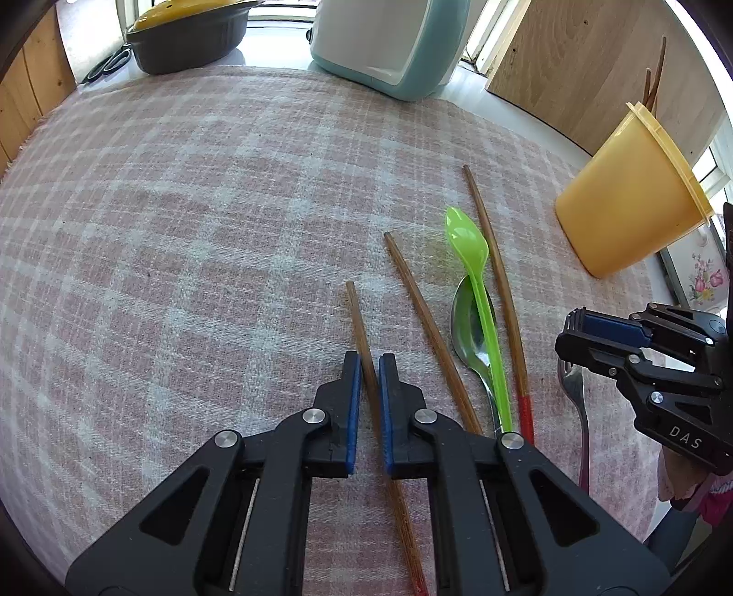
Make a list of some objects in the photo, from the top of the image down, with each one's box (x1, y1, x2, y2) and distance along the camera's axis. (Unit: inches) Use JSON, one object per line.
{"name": "green plastic spoon", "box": [445, 207, 514, 432], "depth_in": 5.8}
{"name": "silver metal spoon", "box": [450, 276, 502, 436], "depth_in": 5.6}
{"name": "silver fork", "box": [558, 313, 589, 493], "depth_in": 5.8}

